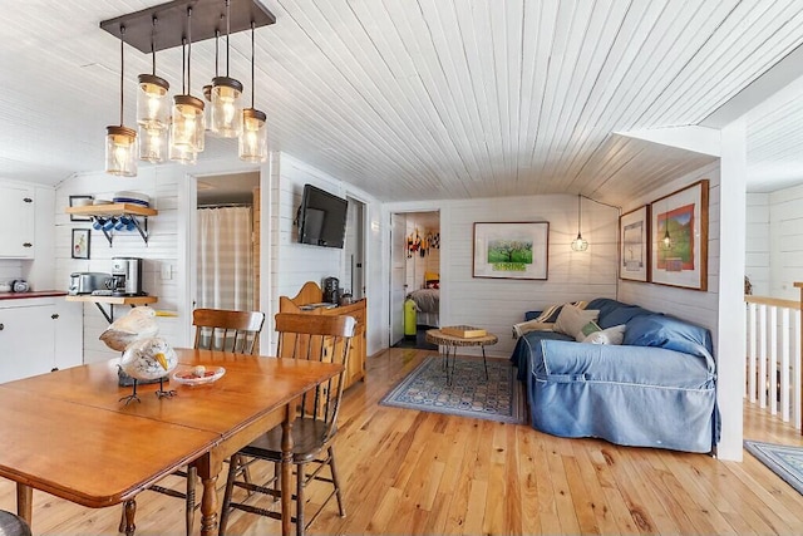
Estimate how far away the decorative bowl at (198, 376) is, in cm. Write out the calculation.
Edges: (172, 378), (226, 371)
True size ≈ 22.2 cm
Apparent size = sqrt((226 - 172)^2 + (378 - 371)^2) = 54 px
Focal length ≈ 370 px
Distance from the camera = focal length * true size / apparent size = 370 * 22.2 / 54 = 152.1 cm
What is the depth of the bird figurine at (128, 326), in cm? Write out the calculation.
Edges: (101, 340), (155, 311)
True size ≈ 25.5 cm
Apparent size = sqrt((155 - 101)^2 + (340 - 311)^2) = 61 px
Distance from the camera = focal length * true size / apparent size = 370 * 25.5 / 61 = 154.7 cm
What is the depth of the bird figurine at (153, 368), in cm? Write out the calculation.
Edges: (158, 335), (158, 397)
True size ≈ 21.7 cm
Apparent size = 397 - 335 = 62 px
Distance from the camera = focal length * true size / apparent size = 370 * 21.7 / 62 = 129.5 cm
